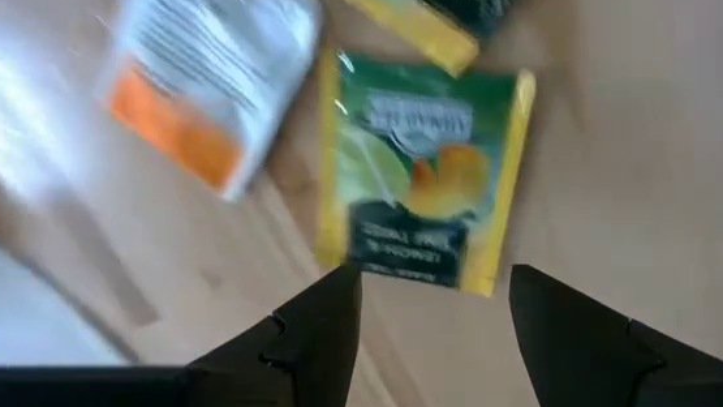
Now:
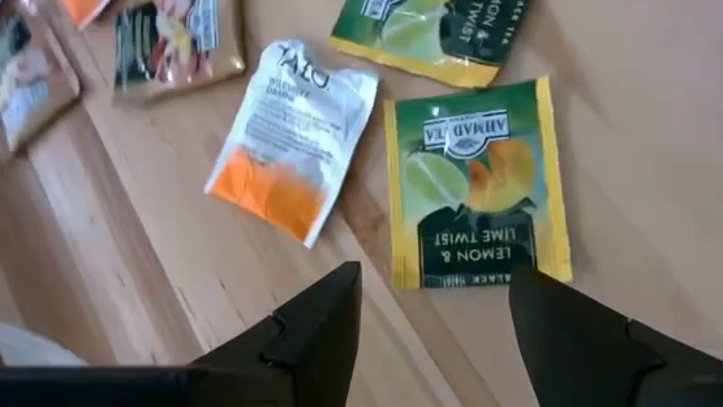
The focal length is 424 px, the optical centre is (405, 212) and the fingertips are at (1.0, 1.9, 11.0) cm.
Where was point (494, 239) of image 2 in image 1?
[426, 243]
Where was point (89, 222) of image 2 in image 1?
out of view
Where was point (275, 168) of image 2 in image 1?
[181, 105]
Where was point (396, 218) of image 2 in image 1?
[326, 190]
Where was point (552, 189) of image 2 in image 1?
[500, 205]
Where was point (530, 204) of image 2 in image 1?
[472, 216]
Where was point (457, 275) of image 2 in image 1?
[383, 265]
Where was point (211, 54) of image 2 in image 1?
out of view
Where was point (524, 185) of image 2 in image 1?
[470, 197]
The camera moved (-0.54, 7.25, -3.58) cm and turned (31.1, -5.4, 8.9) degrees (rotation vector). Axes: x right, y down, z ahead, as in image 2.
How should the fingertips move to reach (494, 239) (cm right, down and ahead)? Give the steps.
Match in image 1: (426, 243)
Lens distortion: small
With the camera's turn undone = (426, 243) rotated by (-31.1, 5.4, -8.9) degrees = (503, 504)
Disparity in y = 504 - 239 = 265 px
Pixels from centre = 504 - 212 = 292 px
Depth = (focal length * move down - pixels from centre * move ahead) / disparity = (424 * 7.25 - 292 * (-3.58)) / 265 = (3074 - (-1045.36)) / 265 = 4119.36 / 265 = 15.5 cm
Right of the camera = (x - centre x) * depth / focal length = (494 - 405) * 15.5 / 424 = 3.3 cm
Down from the camera = (y - centre y) * depth / focal length = (239 - 212) * 15.5 / 424 = 1.0 cm
From the fingertips = (right, down, depth) - fingertips = (3.3, 1.0, 15.5) - (1.0, 1.9, 11.0) = (2.3, -0.9, 4.5) cm
If I closed now, would that point be between the fingertips? no
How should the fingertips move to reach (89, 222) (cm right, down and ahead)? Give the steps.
Match in image 1: out of view, so can't triangulate
Estimated depth ≈ 21.2 cm
Right of the camera ≈ -16.0 cm
Down from the camera ≈ 0.5 cm
From the fingertips = (right, down, depth) - fingertips = (-16.0, 0.5, 21.2) - (1.0, 1.9, 11.0) = (-17.0, -1.4, 10.2) cm
If I closed now, would that point be between the fingertips? no
